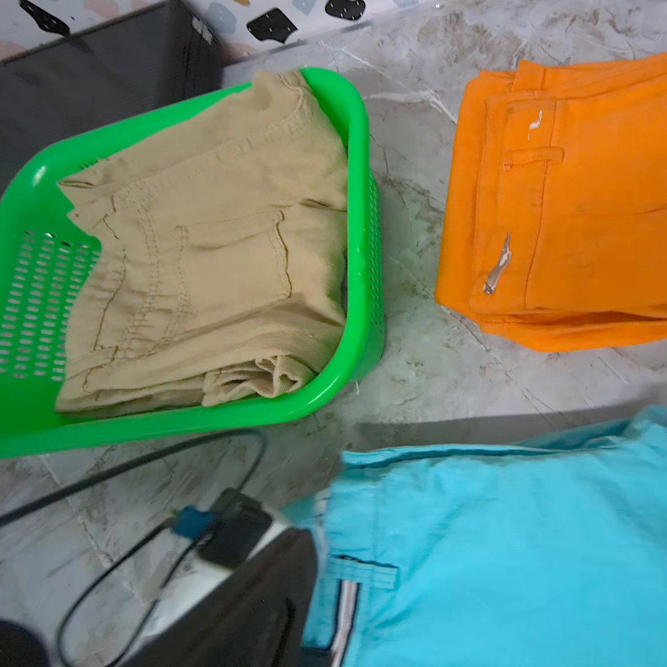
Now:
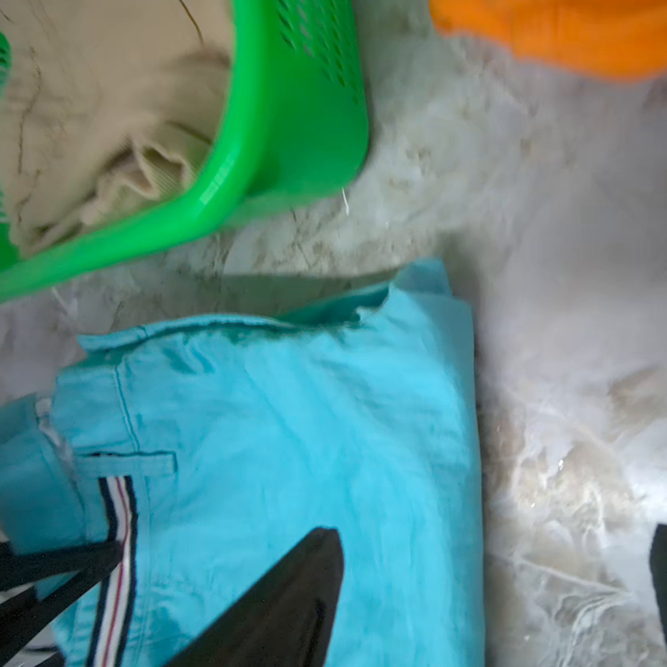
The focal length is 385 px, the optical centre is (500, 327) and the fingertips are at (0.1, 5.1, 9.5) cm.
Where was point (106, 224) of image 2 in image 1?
[216, 406]
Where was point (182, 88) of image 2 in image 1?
[297, 336]
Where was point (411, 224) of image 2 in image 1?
[404, 406]
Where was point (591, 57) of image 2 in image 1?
[521, 339]
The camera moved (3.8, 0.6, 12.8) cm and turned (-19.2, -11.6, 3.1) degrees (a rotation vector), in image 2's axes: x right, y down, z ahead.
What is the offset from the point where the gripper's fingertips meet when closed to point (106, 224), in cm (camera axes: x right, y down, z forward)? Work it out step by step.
Match in image 1: (216, 406)
Lens distortion: small
With the camera's turn undone = (216, 406) rotated by (19.2, 11.6, -3.1) degrees = (326, 285)
Disparity in x = 326 − 106 = 220 px
Pixels from centre = 326 − 500 = -174 px
Depth = (focal length × move right − pixels from centre × move ahead) ÷ disparity = (385 × 3.8 − (-174) × 12.8) ÷ 220 = (1463 − (-2227.2)) ÷ 220 = 3690.2 ÷ 220 = 16.8 cm
Right of the camera ≈ -17.2 cm
Down from the camera ≈ -4.2 cm
Offset = (right, down, depth) − fingertips = (-17.2, -4.2, 16.8) − (0.1, 5.1, 9.5) = (-17.3, -9.3, 7.3) cm
Between the fingers? no
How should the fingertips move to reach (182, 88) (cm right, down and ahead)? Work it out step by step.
Match in image 1: (297, 336)
Lens distortion: small
With the camera's turn undone = (297, 336) rotated by (19.2, 11.6, -3.1) degrees = (380, 216)
Disparity in x = 380 − 182 = 198 px
Pixels from centre = 380 − 500 = -120 px
Depth = (focal length × move right − pixels from centre × move ahead) ÷ disparity = (385 × 3.8 − (-120) × 12.8) ÷ 198 = (1463 − (-1536)) ÷ 198 = 2999 ÷ 198 = 15.1 cm
Right of the camera ≈ -12.5 cm
Down from the camera ≈ -8.7 cm
Offset = (right, down, depth) − fingertips = (-12.5, -8.7, 15.1) − (0.1, 5.1, 9.5) = (-12.6, -13.8, 5.6) cm
Between the fingers? no
